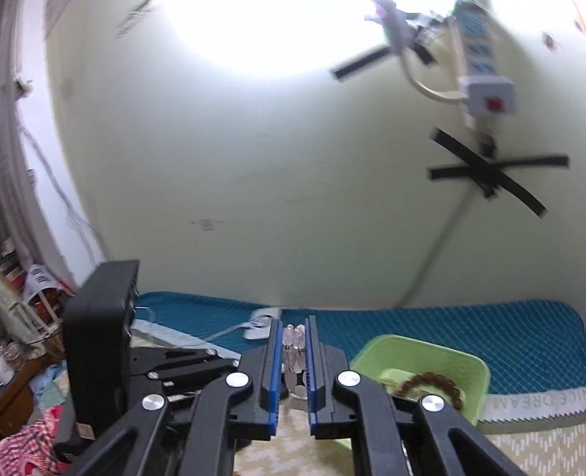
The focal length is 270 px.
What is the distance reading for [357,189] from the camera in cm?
38.3

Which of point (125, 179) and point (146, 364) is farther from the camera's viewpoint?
point (125, 179)

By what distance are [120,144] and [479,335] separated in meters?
0.827

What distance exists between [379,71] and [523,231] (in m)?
0.307

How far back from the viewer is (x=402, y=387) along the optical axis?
0.981 ft

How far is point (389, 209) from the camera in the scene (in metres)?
0.378

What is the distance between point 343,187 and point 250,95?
0.670ft

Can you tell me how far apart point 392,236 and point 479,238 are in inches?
5.48

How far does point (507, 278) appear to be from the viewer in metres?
0.335

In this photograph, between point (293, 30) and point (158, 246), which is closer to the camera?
point (293, 30)

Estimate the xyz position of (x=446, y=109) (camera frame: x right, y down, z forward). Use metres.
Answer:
(0.197, -0.171, 0.282)

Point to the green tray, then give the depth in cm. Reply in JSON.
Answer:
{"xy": [419, 349], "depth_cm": 31.3}

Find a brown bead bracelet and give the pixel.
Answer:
[432, 382]

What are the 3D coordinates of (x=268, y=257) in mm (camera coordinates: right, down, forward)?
(-45, 37, 505)

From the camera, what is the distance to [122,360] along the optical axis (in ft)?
0.292

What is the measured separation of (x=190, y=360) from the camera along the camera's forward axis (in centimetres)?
17.3

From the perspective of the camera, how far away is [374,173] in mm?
363

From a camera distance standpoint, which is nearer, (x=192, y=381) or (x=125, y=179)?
(x=192, y=381)

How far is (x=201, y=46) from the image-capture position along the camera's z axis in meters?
0.363
